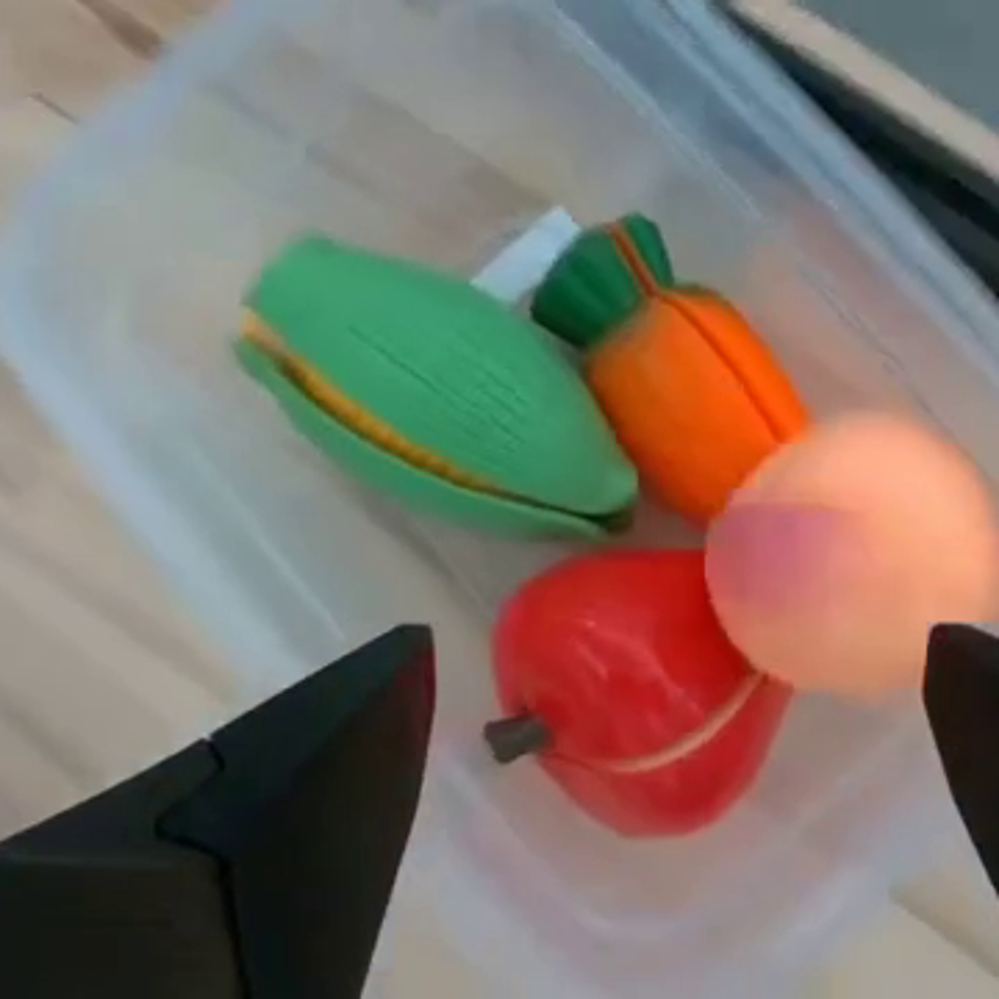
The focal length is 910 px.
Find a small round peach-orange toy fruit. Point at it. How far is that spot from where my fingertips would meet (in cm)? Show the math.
Where the fingertips would meet: pixel (695, 661), depth ~ 10.9 cm
Small round peach-orange toy fruit: pixel (858, 553), depth ~ 14.5 cm
Forward = object depth - fingertip depth = 14.5 - 10.9 = 3.6 cm
Right of the fingertips ~ 3.0 cm
Down from the fingertips ~ -1.1 cm
Distance = sqrt(forward**2 + right**2 + down**2) = sqrt(3.6**2 + 3.0**2 + (-1.1)**2) = 4.8 cm
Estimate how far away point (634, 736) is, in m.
0.171
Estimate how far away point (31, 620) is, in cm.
22.9
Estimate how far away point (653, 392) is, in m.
0.191
